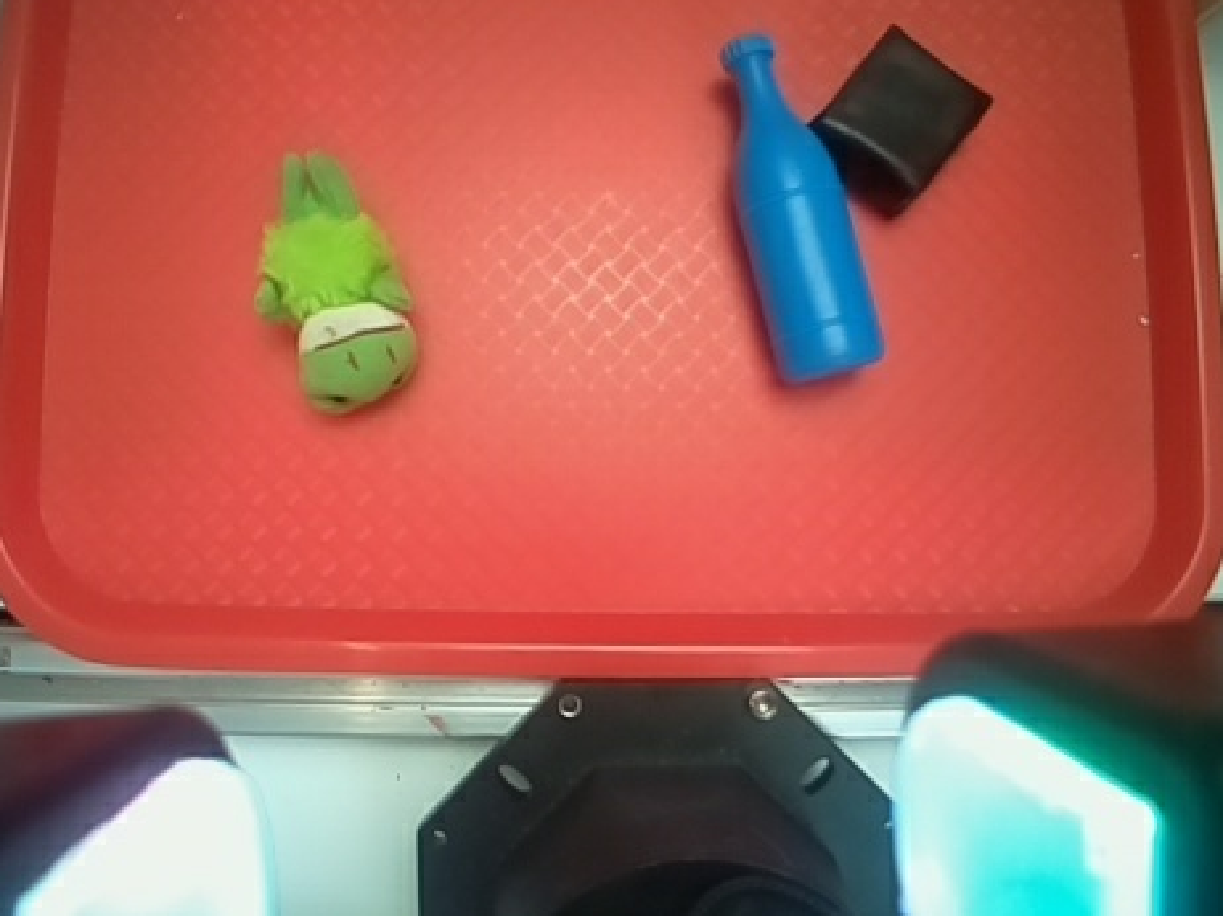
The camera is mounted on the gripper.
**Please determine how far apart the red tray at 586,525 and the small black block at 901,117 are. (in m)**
Around 0.159 m.

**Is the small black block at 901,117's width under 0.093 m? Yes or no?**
Yes.

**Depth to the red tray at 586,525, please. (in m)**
Around 0.284 m.

